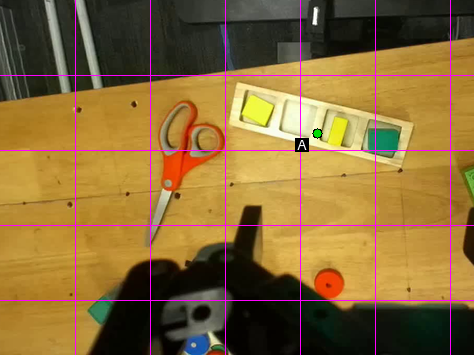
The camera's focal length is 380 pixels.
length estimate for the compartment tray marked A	21.9 cm
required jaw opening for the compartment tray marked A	5.4 cm
